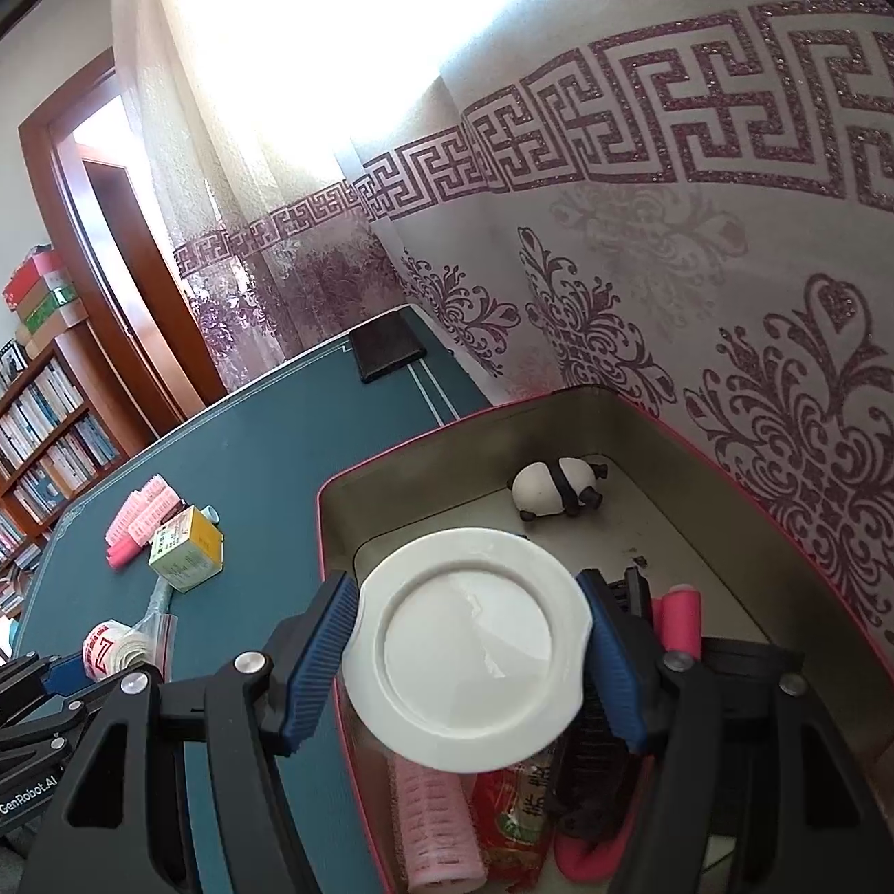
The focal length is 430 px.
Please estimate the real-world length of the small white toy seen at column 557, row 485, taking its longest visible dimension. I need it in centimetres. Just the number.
4.7

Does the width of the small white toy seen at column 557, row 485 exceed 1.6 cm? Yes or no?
yes

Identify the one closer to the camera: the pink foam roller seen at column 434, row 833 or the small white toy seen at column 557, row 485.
pink foam roller

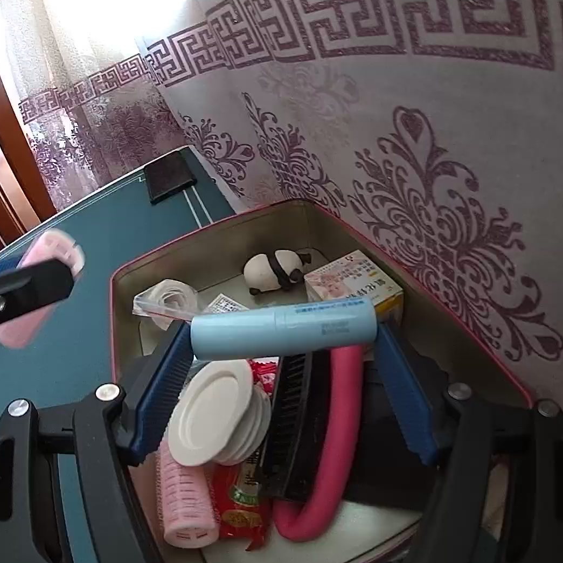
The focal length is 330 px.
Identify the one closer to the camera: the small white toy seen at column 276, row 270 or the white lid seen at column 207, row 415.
white lid

